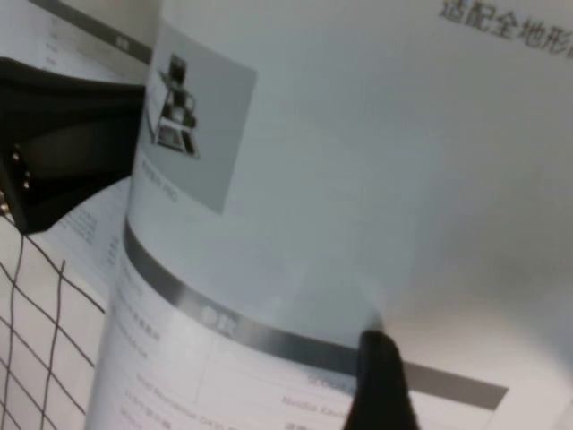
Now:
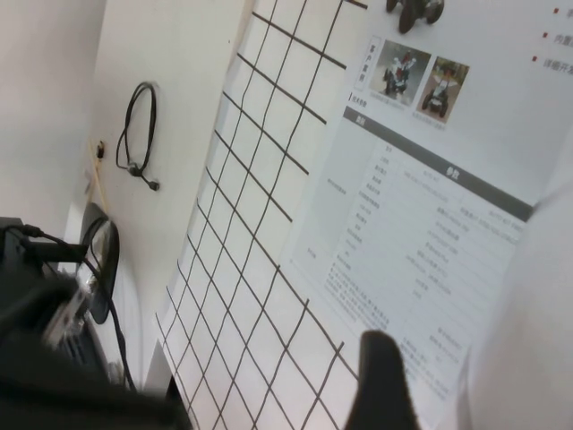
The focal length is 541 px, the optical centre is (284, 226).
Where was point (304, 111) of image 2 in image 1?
out of view
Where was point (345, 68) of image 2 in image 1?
out of view
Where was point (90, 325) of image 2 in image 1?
out of view
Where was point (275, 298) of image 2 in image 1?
out of view
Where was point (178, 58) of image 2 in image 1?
out of view
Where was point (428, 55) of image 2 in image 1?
out of view
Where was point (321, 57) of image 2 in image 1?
out of view
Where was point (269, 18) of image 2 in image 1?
out of view
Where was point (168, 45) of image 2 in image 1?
out of view
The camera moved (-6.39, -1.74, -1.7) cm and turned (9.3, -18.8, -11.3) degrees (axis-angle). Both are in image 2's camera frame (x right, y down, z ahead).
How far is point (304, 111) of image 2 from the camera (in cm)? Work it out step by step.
Match in image 1: out of view, so can't triangulate
Estimated depth ≈ 40.2 cm
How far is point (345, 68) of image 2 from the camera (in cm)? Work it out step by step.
Match in image 1: out of view, so can't triangulate
Estimated depth ≈ 36.5 cm
